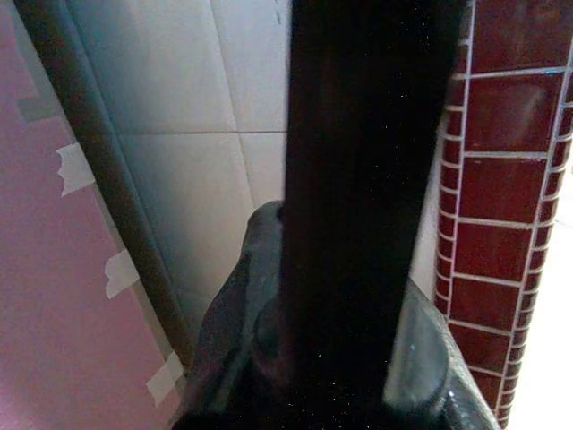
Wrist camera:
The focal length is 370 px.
dark upright shaft (x, y):
354,205
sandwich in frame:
no
